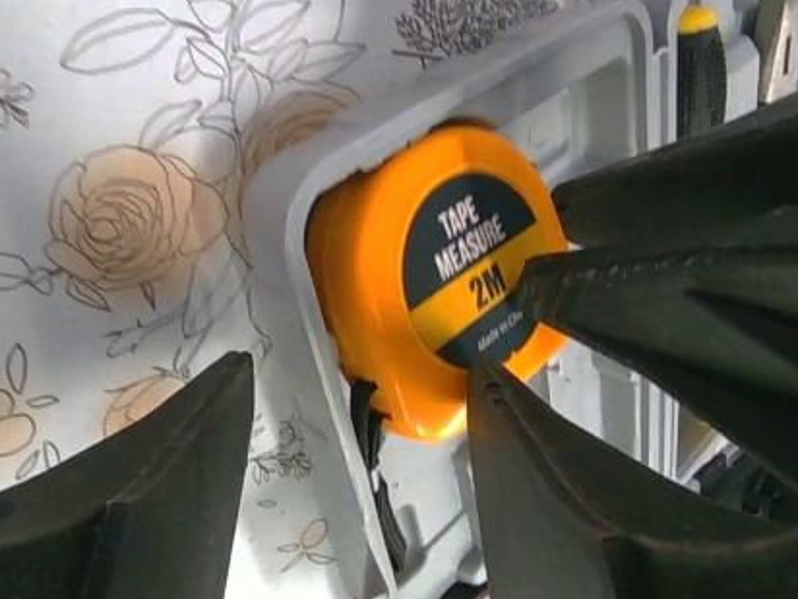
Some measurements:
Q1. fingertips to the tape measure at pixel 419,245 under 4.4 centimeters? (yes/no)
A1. Yes.

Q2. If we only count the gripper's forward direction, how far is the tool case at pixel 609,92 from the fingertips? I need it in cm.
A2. Around 8.1 centimeters.

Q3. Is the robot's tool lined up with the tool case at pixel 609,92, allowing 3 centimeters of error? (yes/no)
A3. No.

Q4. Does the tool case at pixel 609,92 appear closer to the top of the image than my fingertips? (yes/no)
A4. Yes.

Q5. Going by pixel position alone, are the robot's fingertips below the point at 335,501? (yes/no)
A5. No.

